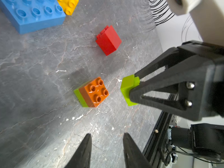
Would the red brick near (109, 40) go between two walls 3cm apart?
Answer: No.
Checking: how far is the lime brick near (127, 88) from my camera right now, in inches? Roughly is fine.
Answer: 5in.
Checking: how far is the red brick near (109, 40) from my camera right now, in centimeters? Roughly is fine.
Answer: 19cm.
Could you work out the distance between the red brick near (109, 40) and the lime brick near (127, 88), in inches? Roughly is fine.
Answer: 4in.
